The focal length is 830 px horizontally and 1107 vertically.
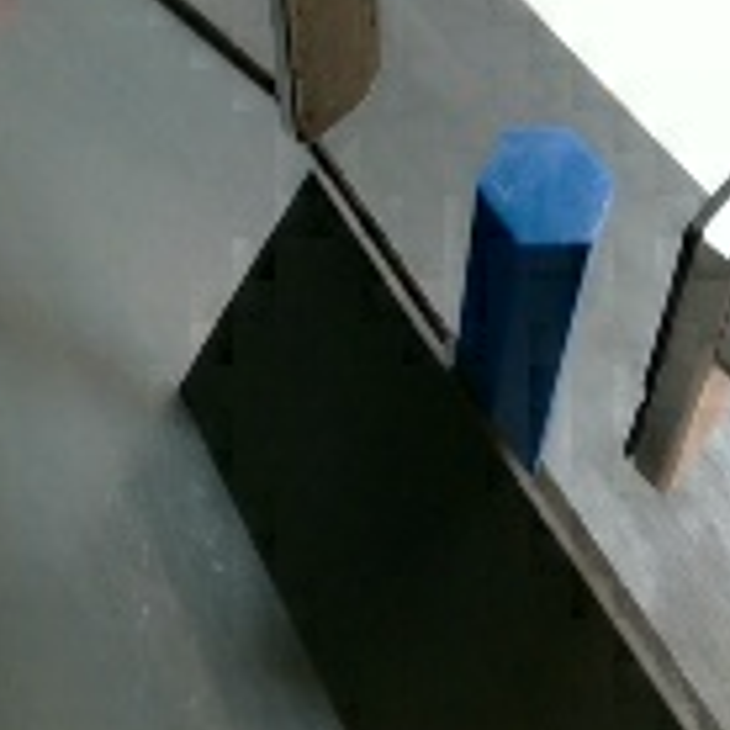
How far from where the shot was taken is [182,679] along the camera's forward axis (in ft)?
0.424

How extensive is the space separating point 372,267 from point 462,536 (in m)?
0.045

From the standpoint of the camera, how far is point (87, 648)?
119 millimetres

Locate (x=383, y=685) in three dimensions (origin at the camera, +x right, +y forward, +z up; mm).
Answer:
(3, 149, -44)

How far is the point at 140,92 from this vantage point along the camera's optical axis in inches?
12.46

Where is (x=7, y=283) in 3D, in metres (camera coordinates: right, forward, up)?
(-0.069, 0.166, 0.012)

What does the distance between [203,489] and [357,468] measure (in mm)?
33

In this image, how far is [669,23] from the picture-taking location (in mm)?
1187

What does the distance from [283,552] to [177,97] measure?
223 mm

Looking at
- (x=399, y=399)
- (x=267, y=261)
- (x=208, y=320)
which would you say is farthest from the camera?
(x=208, y=320)

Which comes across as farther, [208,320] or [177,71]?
[177,71]

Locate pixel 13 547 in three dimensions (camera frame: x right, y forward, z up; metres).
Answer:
(-0.050, 0.121, -0.020)

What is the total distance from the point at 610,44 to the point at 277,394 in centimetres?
120.7

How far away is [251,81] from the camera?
493 mm

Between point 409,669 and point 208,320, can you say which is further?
point 208,320

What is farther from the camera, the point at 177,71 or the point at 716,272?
the point at 177,71

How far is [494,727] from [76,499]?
0.075m

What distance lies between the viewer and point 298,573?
163 mm

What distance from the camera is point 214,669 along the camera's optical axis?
0.447 feet

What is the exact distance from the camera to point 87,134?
249 millimetres

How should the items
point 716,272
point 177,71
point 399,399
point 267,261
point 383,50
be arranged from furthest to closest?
point 383,50, point 177,71, point 267,261, point 399,399, point 716,272

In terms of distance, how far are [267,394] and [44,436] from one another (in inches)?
1.83

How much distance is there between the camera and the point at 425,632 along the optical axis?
14.6 cm
